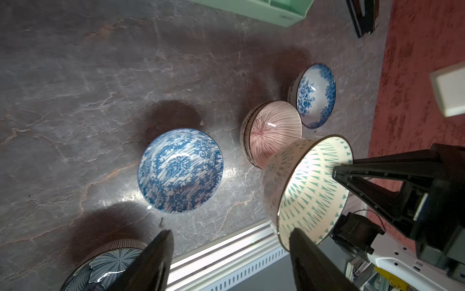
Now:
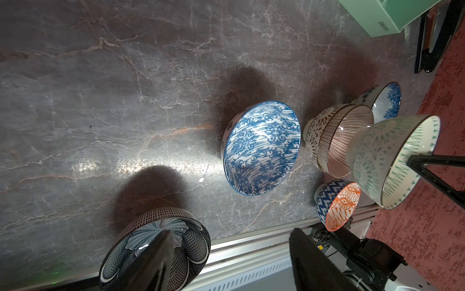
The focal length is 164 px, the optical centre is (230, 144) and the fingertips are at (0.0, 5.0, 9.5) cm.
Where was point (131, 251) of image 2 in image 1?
[97, 283]
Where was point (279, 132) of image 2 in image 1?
[205, 147]
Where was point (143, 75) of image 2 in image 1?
[60, 143]
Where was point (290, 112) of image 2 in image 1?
[197, 132]
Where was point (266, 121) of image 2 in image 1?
[190, 141]
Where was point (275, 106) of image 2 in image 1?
[182, 131]
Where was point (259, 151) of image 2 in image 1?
[196, 167]
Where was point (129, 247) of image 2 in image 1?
[93, 281]
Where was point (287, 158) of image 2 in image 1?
[217, 168]
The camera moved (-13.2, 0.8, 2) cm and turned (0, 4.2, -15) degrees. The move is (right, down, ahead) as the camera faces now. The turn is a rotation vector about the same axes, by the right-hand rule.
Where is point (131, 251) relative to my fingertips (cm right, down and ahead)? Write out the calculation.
In image 1: (97, 283)
Lens distortion: small
Corrected for the turn = (97, 283) rotated by (0, -4.2, 15) degrees = (41, 250)
Parallax in x = 41 - 131 = -90 px
Pixels from centre = 41 - 230 = -189 px
Depth = (focal length · move right - pixels from centre · move ahead) / parallax = (164 · (-13.2) - (-189) · 2) / (-90) = (-2164.8 - (-378)) / (-90) = -1786.8 / (-90) = 19.9 cm
Right of the camera ≈ -12.1 cm
Down from the camera ≈ 12.2 cm
From the fingertips = (right, down, depth) - fingertips = (-12.1, 12.2, 19.9) - (0.0, 5.0, 9.5) = (-12.1, 7.2, 10.4) cm
Between the fingers? no
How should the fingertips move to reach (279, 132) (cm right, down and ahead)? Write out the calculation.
In image 1: (205, 147)
Lens distortion: small
Corrected for the turn = (205, 147) rotated by (0, -4.2, 15) degrees = (193, 139)
Parallax in x = 193 - 279 = -86 px
Pixels from centre = 193 - 230 = -37 px
Depth = (focal length · move right - pixels from centre · move ahead) / parallax = (164 · (-13.2) - (-37) · 2) / (-86) = (-2164.8 - (-74)) / (-86) = -2090.8 / (-86) = 24.3 cm
Right of the camera = (x - centre x) · depth / focal length = (279 - 230) · 24.3 / 164 = 7.3 cm
Down from the camera = (y - centre y) · depth / focal length = (132 - 144) · 24.3 / 164 = -1.8 cm
From the fingertips = (right, down, depth) - fingertips = (7.3, -1.8, 24.3) - (0.0, 5.0, 9.5) = (7.3, -6.8, 14.8) cm
Between the fingers? no
